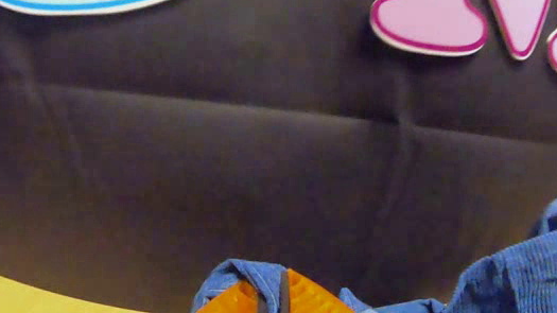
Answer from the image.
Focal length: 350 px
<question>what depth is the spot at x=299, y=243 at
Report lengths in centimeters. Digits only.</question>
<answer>28.1</answer>
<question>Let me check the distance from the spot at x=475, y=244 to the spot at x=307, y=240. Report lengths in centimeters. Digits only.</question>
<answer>19.8</answer>
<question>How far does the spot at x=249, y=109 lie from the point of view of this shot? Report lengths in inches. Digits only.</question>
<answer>9.7</answer>
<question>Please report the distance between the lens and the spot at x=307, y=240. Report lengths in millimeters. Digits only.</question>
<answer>281</answer>
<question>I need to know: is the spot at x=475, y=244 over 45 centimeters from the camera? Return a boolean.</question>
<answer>false</answer>
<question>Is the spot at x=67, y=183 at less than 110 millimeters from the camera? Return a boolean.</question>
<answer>false</answer>
